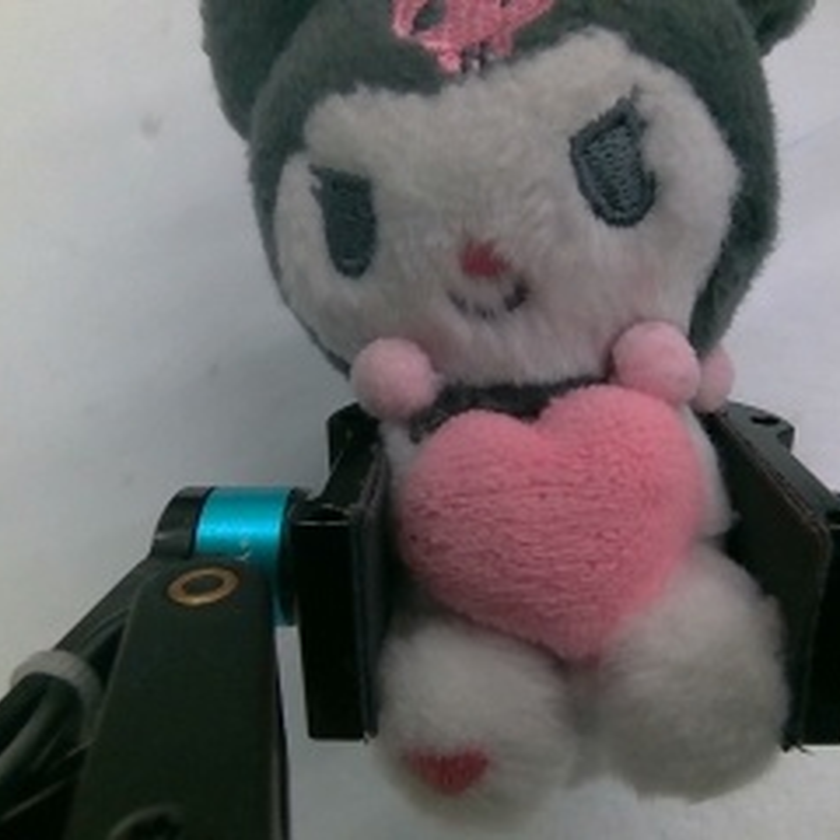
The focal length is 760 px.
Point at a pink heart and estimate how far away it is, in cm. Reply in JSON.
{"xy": [547, 505], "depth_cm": 6.5}
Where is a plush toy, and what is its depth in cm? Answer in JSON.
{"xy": [512, 148], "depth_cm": 6.2}
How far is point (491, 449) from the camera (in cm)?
6.6
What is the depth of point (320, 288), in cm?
6.9
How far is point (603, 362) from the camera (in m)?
0.071
